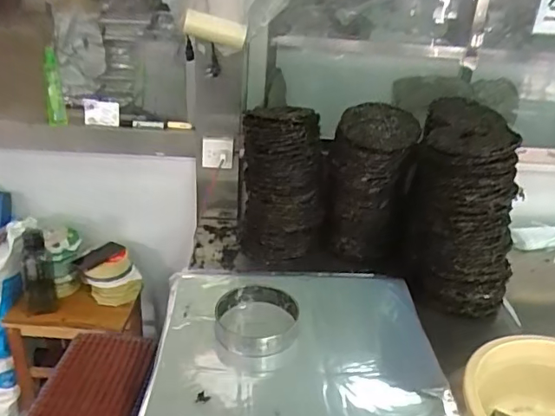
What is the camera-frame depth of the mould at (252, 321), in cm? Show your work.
Edges: (215, 320), (298, 320)
Real span parallel to the image plane ≈ 17.7 cm
Span in the image = 298 - 215 = 83 px
Focal length ≈ 510 px
Distance = focal length × real span / span in the image = 510 × 17.7 / 83 = 108.8 cm
